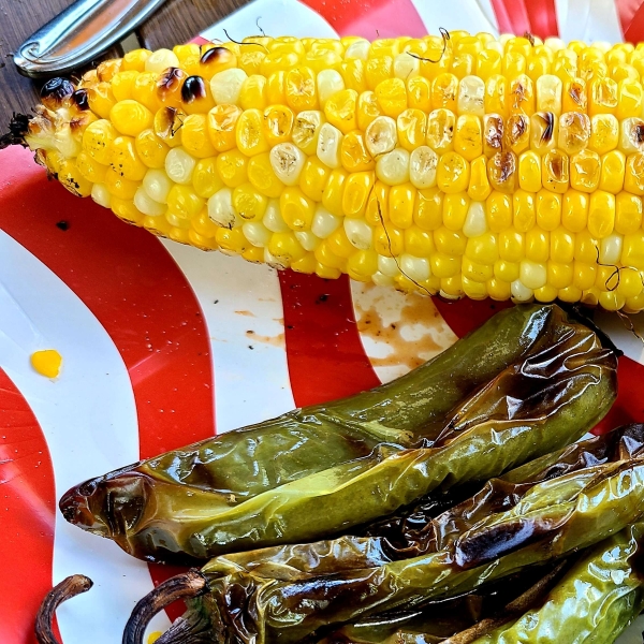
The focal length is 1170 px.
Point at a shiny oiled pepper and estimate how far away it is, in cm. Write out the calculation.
Pixel: (361, 456)
Endpoints: (73, 521), (614, 366)
Size in the image = √((614 − 73)² + (521 − 366)²) = 563 px
Real size ≈ 11.2 cm
Depth = focal length × real size ÷ size in the image = 1170 × 11.2 ÷ 563 = 23.3 cm
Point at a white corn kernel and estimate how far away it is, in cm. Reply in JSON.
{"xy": [330, 145], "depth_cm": 22.6}
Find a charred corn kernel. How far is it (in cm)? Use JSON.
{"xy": [223, 127], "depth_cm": 22.8}
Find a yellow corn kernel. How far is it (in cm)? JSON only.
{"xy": [251, 133], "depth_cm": 22.7}
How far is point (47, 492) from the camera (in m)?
0.242
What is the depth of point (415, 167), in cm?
22.5
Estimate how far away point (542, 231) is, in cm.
22.7
